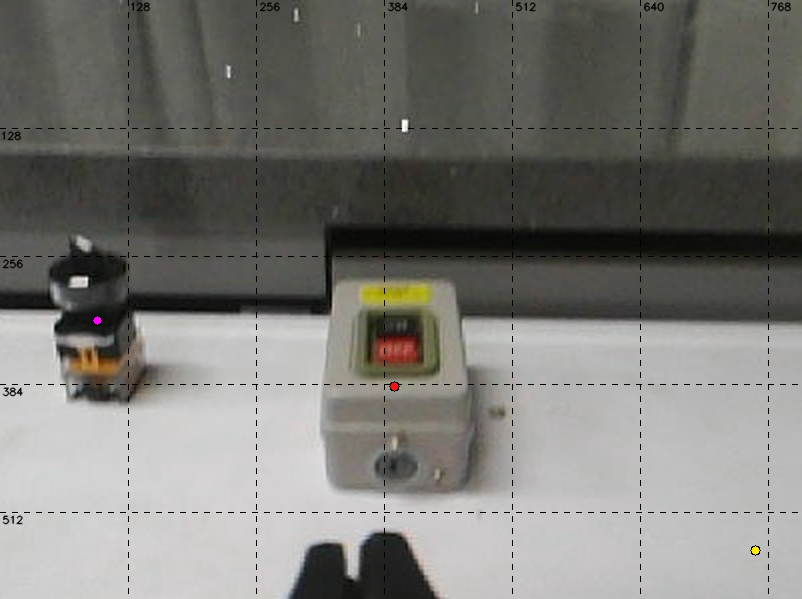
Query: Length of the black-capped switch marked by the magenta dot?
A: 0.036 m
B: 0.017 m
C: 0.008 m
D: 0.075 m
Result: D
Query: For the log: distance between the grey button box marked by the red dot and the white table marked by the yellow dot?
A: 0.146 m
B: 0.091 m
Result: A
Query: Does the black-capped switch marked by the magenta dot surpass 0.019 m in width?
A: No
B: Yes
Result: B
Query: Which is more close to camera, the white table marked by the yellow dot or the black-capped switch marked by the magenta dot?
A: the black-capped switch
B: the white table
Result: B
